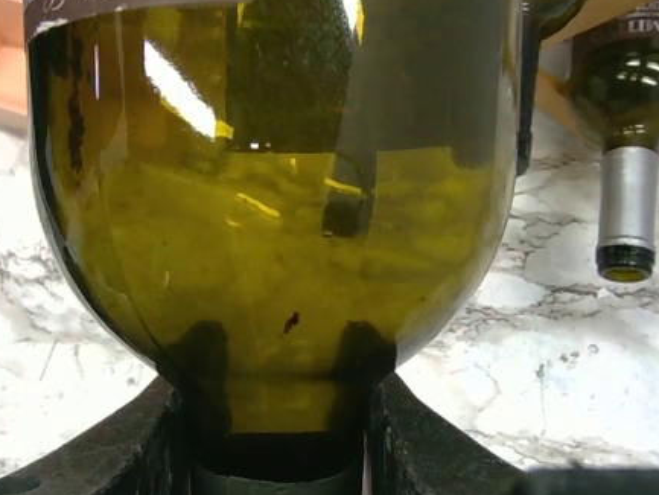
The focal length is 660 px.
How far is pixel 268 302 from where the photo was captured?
0.085 m

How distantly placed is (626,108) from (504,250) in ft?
0.386

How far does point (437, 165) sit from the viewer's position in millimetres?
85

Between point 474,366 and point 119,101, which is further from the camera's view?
point 474,366

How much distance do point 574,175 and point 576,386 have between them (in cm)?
14.4

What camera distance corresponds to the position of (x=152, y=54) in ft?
0.249

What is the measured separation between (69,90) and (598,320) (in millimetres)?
396

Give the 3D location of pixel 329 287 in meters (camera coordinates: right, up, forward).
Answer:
(0.000, -0.005, 0.085)

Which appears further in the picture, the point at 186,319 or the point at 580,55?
the point at 580,55

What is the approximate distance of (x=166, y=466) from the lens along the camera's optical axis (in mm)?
94

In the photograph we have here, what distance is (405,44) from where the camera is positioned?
0.081 m

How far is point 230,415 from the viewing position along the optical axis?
9.9cm

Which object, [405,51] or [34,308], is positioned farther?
[34,308]

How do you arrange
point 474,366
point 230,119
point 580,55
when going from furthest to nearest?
point 474,366 → point 580,55 → point 230,119

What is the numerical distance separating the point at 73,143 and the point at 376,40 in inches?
1.58

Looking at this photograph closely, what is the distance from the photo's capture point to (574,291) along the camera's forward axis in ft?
1.399

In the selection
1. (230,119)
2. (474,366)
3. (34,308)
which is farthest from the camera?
(34,308)

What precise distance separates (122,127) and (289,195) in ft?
0.072

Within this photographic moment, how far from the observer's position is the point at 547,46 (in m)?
0.398

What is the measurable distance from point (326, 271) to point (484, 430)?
348 mm

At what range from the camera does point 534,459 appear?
0.392 meters

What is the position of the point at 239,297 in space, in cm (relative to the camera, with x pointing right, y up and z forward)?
(-1.2, -0.7, 8.5)

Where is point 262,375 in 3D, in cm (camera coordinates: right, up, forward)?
(-0.9, -1.8, 9.2)
